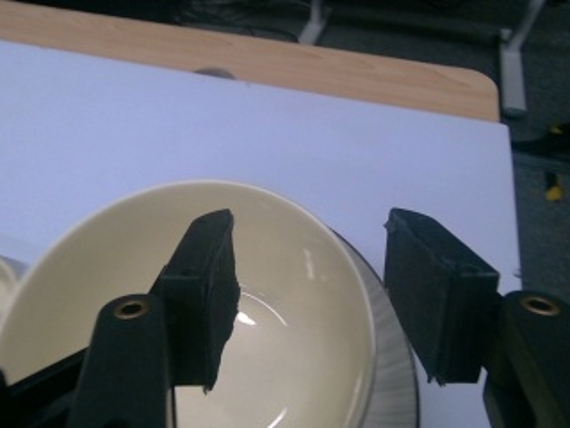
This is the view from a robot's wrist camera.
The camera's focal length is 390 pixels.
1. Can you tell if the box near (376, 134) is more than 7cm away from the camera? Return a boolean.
I don't see any box in this image.
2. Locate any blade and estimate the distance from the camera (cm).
I can't tell, because I don't see any blade.
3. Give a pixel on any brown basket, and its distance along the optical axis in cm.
I can't see the brown basket here.
